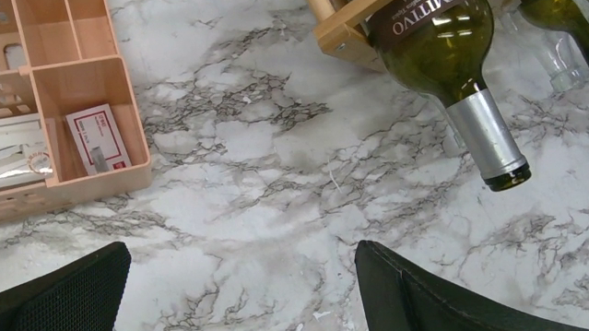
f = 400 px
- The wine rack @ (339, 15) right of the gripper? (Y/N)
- Y
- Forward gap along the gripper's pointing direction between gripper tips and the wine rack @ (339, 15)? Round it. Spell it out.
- sixteen centimetres
